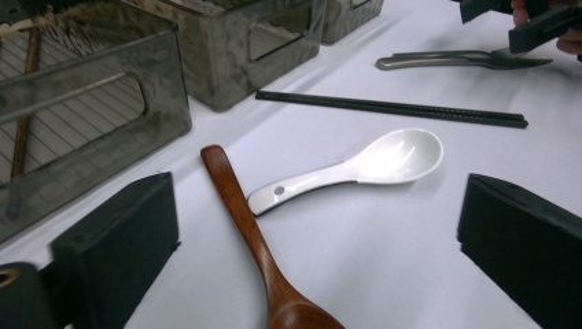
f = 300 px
Query: Give the depth of the spot at pixel (59, 18) relative to the camera.
Result: 26.5 centimetres.
Query: For this image, is the spot at pixel (365, 255) less than 30 centimetres away from the camera?
Result: Yes.
Query: Please determine whether the spot at pixel (89, 100) is closer to the camera than the spot at pixel (243, 177).
Result: No.
